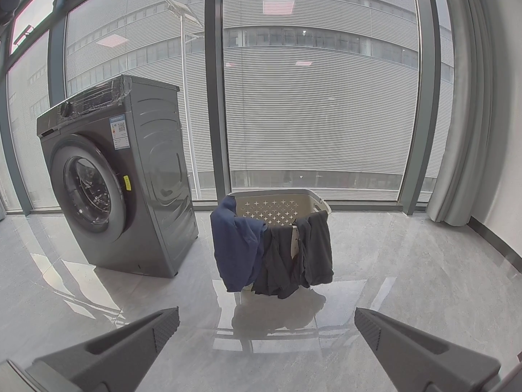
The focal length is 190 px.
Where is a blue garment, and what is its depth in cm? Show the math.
Pixel: (238, 238)
Edge pixels: (214, 245), (263, 240)
Size in the image = sqrt((263 - 214)^2 + (245 - 240)^2) = 49 px
Real size: about 15.6 cm
Distance from the camera = focal length * real size / size in the image = 190 * 15.6 / 49 = 60.5 cm
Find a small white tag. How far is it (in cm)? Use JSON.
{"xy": [118, 124], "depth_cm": 46.9}
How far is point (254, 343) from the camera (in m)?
0.554
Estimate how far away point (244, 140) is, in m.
1.245
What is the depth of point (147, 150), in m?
0.590
